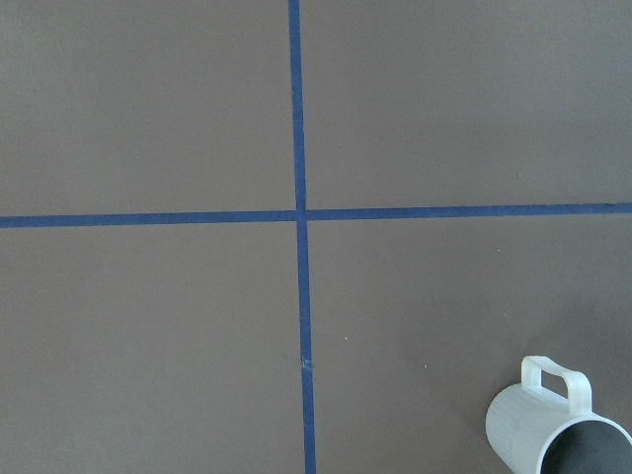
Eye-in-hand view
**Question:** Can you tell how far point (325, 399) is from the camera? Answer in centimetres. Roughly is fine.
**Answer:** about 41 cm

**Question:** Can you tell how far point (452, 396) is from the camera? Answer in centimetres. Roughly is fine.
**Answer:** about 42 cm

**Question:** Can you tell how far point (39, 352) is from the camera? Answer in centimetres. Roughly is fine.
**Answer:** about 40 cm

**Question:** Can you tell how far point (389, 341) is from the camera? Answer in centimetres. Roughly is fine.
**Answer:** about 42 cm

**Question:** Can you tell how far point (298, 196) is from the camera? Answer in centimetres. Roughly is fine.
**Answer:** about 41 cm

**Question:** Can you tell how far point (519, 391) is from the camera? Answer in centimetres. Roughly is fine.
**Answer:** about 41 cm

